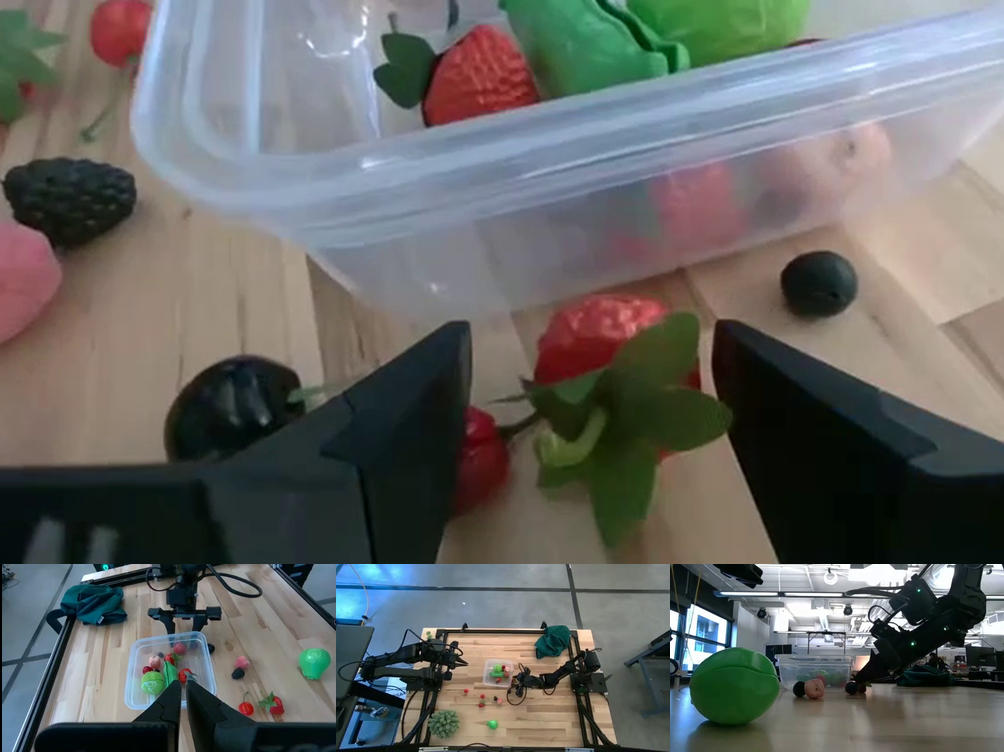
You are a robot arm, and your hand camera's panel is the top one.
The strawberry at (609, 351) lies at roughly 11 cm from the camera.
